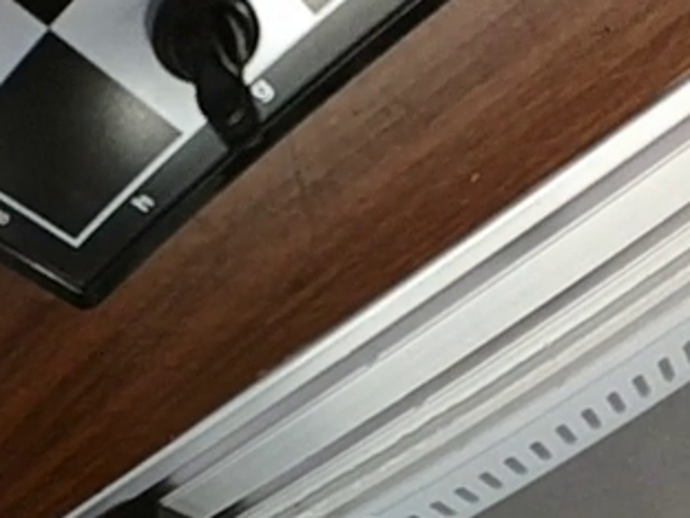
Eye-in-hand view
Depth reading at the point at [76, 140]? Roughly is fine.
~126 mm
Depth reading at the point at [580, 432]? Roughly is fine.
~261 mm
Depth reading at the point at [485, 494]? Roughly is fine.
~273 mm
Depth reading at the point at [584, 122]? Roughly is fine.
~174 mm
